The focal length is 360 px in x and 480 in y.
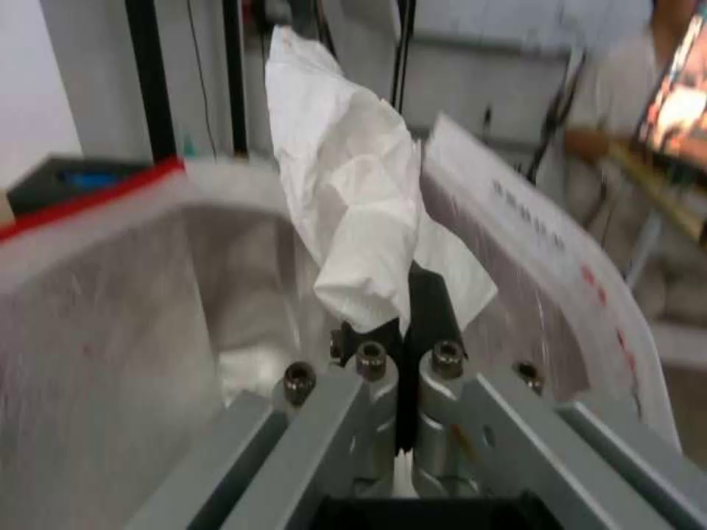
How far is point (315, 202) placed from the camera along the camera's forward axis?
0.12 meters

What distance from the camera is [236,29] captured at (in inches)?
47.69

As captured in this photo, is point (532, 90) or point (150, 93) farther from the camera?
point (532, 90)

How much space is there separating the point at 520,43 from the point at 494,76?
291mm

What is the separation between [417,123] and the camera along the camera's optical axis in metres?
2.95

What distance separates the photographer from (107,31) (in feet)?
2.47

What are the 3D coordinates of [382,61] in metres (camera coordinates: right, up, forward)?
(0.212, 1.173, 2.726)

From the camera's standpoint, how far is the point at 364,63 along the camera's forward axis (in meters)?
2.74

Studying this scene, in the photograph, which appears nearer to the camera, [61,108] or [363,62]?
[61,108]

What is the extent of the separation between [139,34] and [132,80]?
12.5 centimetres

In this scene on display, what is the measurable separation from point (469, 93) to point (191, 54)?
90.21 inches

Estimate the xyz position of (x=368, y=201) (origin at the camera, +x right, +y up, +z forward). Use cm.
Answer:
(0.5, 1.6, 12.0)

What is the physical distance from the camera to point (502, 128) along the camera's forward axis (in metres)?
2.94

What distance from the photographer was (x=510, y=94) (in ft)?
9.25

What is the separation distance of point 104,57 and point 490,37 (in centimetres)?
243.1

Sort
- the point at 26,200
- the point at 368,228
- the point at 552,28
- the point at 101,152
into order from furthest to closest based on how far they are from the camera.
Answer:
the point at 552,28 > the point at 101,152 > the point at 26,200 > the point at 368,228

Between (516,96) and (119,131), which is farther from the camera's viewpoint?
(516,96)

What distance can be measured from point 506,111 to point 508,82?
0.558 ft

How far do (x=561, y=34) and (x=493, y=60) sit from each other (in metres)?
0.46

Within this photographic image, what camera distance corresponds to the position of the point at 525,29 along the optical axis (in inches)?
96.34

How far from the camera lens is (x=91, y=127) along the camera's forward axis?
29.35 inches

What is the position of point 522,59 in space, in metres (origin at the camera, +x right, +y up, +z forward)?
(1.197, 1.107, 2.542)

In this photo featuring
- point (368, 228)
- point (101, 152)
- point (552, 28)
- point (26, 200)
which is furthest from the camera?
point (552, 28)
